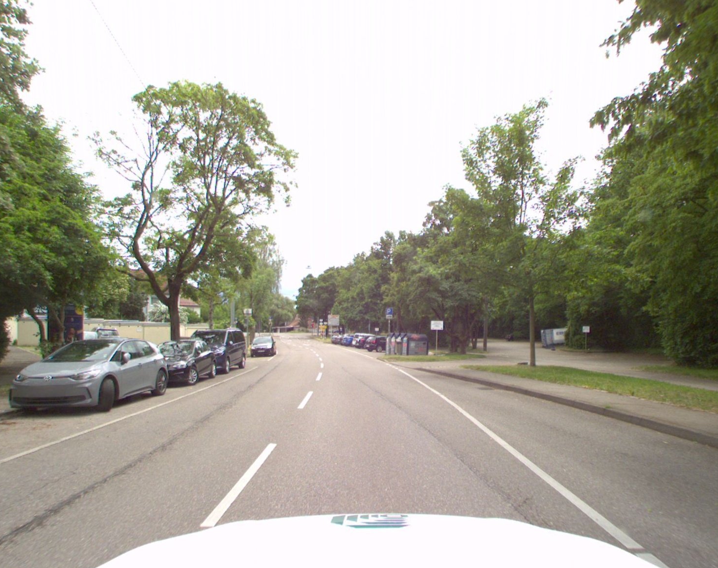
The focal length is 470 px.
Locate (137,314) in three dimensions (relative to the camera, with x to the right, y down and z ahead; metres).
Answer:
(-26.65, 3.83, 57.28)

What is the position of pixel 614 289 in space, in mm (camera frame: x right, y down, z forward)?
(20394, 555, 37826)

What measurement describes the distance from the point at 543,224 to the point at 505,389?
25.7 ft

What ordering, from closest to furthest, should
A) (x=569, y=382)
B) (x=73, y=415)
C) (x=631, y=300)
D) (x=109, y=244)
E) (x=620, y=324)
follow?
(x=73, y=415), (x=569, y=382), (x=109, y=244), (x=631, y=300), (x=620, y=324)

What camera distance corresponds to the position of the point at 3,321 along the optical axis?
16708 millimetres

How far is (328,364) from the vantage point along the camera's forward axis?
77.7ft

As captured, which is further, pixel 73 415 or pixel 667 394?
pixel 667 394

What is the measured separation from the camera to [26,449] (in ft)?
21.4

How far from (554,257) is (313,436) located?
40.2ft

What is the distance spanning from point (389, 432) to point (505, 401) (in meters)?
4.12

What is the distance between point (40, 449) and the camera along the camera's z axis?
652cm

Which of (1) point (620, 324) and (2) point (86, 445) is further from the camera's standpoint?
(1) point (620, 324)

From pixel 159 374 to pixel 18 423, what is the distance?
13.5 ft

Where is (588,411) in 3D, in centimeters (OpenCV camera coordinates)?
(444, 245, 895)

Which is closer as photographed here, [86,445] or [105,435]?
[86,445]

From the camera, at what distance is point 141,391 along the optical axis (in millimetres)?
11325

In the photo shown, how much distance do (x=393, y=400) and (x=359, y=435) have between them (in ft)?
12.4

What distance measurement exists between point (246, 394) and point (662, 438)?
368 inches

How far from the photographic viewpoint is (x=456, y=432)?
720 centimetres

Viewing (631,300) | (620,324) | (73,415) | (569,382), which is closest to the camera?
(73,415)

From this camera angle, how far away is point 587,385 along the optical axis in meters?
11.9

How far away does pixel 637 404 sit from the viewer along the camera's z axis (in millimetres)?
8976

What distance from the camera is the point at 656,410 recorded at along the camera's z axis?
322 inches
